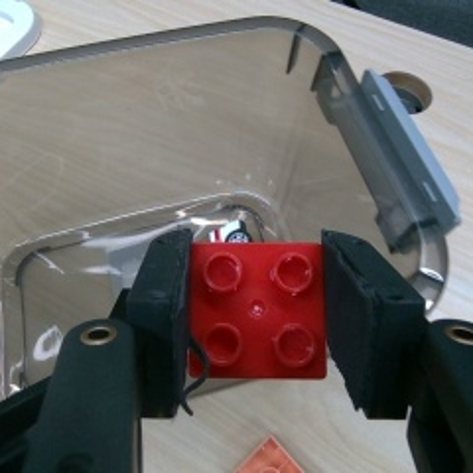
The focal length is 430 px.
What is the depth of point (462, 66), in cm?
37.8
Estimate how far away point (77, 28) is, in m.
0.40
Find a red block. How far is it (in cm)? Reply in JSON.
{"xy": [257, 298], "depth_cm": 10.1}
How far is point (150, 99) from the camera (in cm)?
23.7
